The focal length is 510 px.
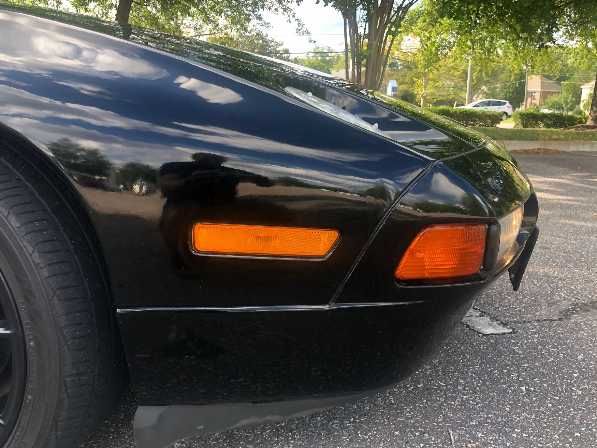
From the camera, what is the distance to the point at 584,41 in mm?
18284

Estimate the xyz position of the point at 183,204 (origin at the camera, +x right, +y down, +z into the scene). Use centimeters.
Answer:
(-25, -4, 111)

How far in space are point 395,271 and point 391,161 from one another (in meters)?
0.26

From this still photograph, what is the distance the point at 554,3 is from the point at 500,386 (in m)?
14.7

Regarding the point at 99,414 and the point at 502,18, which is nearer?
the point at 99,414

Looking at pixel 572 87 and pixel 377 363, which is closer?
pixel 377 363

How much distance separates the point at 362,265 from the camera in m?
1.16

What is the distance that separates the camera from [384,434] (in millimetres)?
1521

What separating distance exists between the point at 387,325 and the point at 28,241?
2.75ft

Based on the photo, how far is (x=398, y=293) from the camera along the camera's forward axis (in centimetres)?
121

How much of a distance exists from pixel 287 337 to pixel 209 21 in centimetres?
1673

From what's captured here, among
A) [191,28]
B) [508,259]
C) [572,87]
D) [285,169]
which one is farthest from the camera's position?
[572,87]

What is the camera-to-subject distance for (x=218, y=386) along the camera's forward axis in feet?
4.13

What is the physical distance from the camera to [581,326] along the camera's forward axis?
228cm

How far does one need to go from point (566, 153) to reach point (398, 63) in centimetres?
4303

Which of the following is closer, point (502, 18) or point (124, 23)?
point (124, 23)

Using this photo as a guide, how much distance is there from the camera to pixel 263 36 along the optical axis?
18.7 meters

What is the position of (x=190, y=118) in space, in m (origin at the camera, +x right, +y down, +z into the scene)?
(-0.24, -0.24, 1.15)

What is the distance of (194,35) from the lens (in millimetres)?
18816

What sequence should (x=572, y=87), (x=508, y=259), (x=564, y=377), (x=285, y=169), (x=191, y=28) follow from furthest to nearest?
(x=572, y=87) → (x=191, y=28) → (x=564, y=377) → (x=508, y=259) → (x=285, y=169)

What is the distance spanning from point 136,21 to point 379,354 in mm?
18013

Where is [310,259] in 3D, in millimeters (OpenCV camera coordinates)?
(27, 80, 1146)

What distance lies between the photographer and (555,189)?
6150 millimetres
